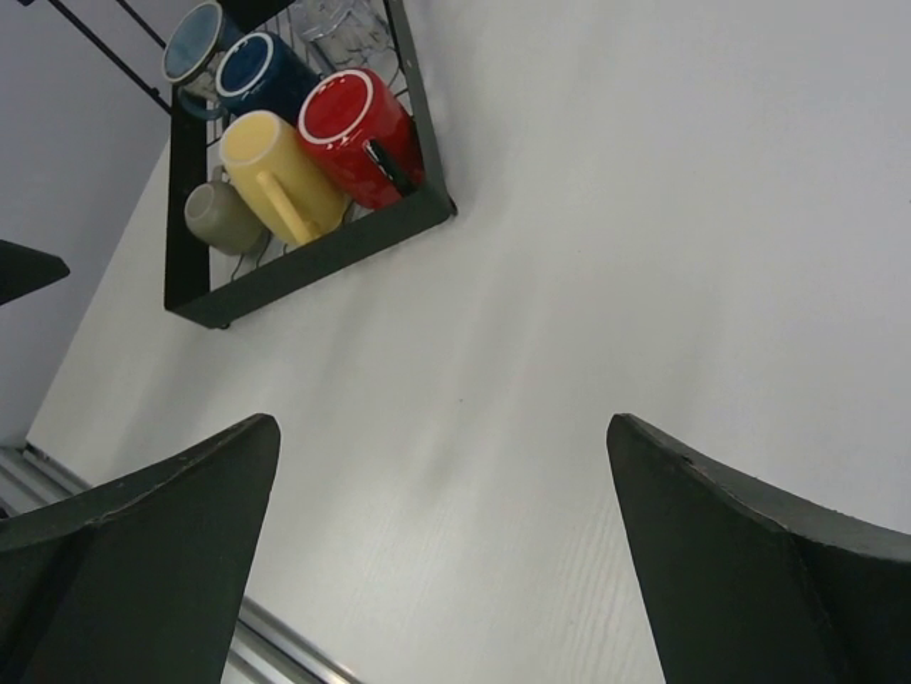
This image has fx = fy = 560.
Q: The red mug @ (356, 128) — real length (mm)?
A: 117
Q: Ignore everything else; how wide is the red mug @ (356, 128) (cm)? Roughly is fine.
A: 8
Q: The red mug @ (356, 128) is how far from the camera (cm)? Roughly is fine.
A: 43
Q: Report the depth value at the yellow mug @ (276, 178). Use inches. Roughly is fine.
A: 18
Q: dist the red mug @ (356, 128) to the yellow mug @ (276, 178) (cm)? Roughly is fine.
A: 8
